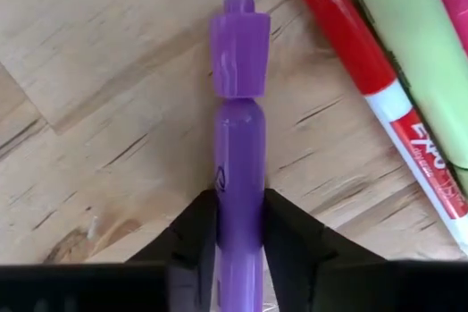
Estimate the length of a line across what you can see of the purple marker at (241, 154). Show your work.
Real size: about 1.5 cm
Endpoints: (215, 154), (264, 154)
Size in the image = 264 - 215 = 49 px
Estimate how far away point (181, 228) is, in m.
0.07
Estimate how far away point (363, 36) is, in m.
0.08
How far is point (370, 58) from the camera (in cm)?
8.3
